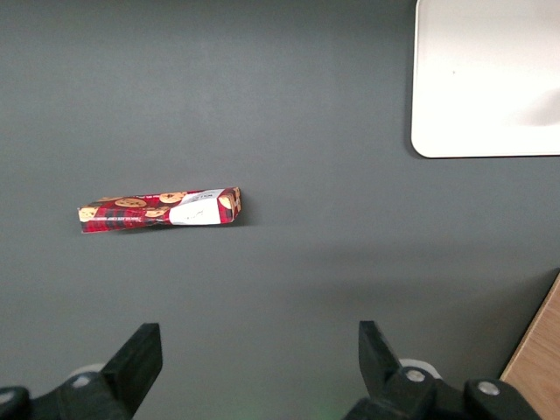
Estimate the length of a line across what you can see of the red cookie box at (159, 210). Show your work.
Real size ≈ 24.2 cm
Edges: (79, 217), (240, 204)
Size in pixels = √((240 - 79)² + (217 - 204)²) = 162 px
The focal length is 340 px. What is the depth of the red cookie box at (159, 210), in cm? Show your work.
Depth = focal length × real size / size in pixels = 340 × 24.2 / 162 = 50.8 cm
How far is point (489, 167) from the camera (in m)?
0.574
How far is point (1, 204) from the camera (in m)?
0.596
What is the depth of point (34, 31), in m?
0.550
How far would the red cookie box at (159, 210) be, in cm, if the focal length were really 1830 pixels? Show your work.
Depth = focal length × real size / size in pixels = 1830 × 24.2 / 162 = 273.4 cm
